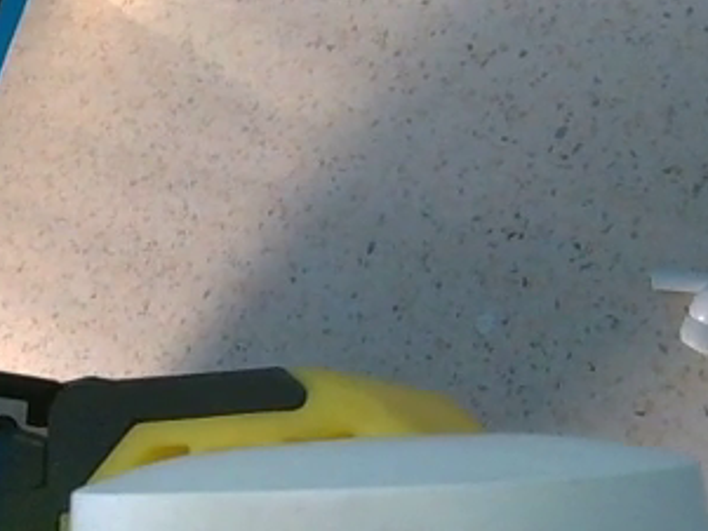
Could you estimate how far the lid at column 384, row 520 is from the camera? No need to be exact. 65 millimetres
Depth reading at the spot at column 1, row 506? No need to be exact. 131 millimetres
Determine the distance from the lid at column 384, row 520 to the spot at column 638, row 55. No need to be exact. 283 millimetres
